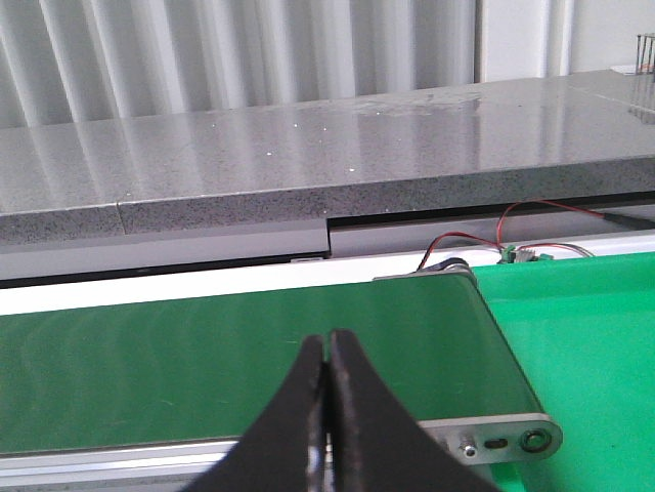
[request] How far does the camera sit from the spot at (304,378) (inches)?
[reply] 3.5 in
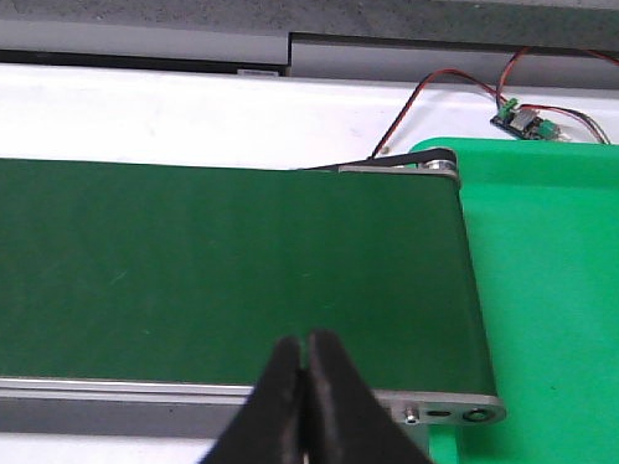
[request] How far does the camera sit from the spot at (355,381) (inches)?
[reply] 3.7 in
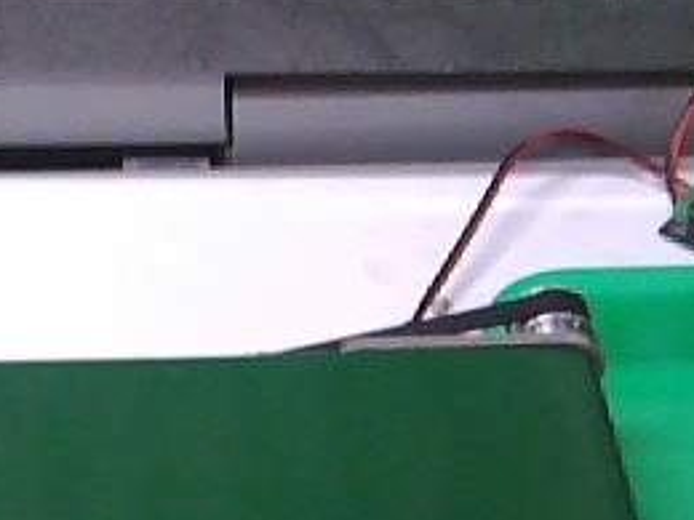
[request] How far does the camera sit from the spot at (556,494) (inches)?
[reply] 14.1 in
